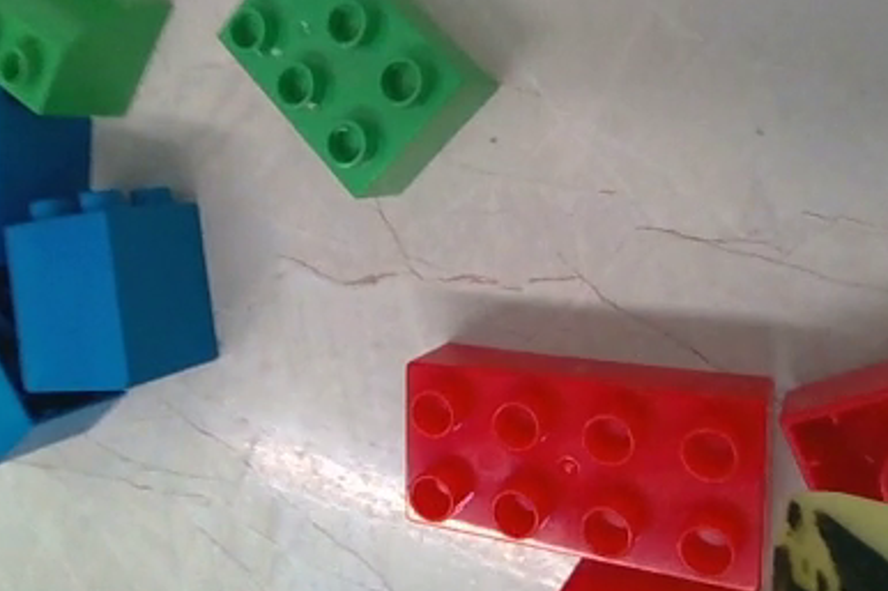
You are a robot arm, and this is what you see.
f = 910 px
Consider the red studded plastic brick at (x=626, y=463). Is the green oblong lego at (x=350, y=58) to its right or its left in the image?
Answer:
left
Do you think the red studded plastic brick at (x=626, y=463) is too wide for the gripper fingers if they open to 0.9 inches? Return a boolean.
Answer:
True
If the red studded plastic brick at (x=626, y=463) is your reference, is the green oblong lego at (x=350, y=58) up or down in this image?
Answer:
up
